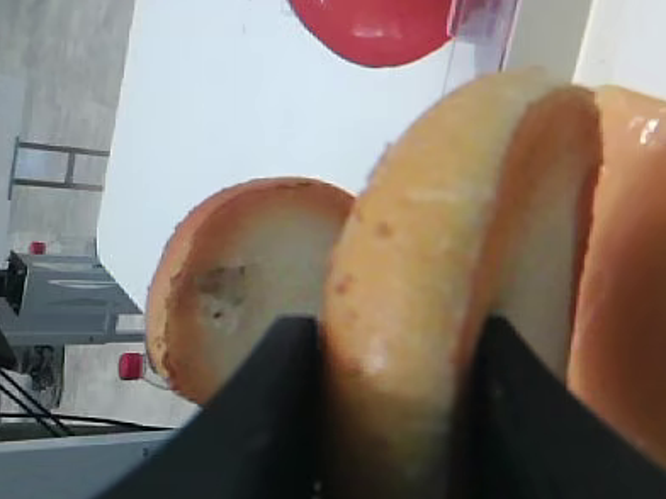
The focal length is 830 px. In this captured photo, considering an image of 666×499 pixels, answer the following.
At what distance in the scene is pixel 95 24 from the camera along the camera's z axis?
3.407 m

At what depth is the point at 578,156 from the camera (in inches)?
5.58

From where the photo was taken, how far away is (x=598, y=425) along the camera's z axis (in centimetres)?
8.7

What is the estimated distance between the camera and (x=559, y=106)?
0.125m

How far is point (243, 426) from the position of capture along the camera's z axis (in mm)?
89

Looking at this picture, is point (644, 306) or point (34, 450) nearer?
point (644, 306)

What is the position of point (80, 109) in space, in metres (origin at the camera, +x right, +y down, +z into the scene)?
(-1.037, -0.582, 3.493)

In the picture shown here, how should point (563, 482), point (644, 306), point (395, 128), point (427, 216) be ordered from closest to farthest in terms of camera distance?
point (563, 482), point (427, 216), point (644, 306), point (395, 128)

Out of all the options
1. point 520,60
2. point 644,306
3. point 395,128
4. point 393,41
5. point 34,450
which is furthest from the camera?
point 34,450

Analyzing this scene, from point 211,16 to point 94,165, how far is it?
2.629m

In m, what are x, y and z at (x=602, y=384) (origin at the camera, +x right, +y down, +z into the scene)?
(0.058, 0.029, 0.177)

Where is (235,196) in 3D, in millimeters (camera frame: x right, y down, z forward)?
(-34, -19, 294)

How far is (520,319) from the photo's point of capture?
5.32 inches

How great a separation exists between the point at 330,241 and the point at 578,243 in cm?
15.4

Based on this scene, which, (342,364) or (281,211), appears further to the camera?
(281,211)

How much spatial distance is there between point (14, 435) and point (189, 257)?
763 mm

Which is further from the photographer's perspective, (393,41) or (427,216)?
(393,41)

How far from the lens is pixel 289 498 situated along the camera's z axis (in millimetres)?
98

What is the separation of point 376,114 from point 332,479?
276mm

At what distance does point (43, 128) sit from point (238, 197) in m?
3.912

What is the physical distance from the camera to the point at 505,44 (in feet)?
0.852

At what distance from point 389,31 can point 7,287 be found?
1014mm

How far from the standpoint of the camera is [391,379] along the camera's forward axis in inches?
3.95
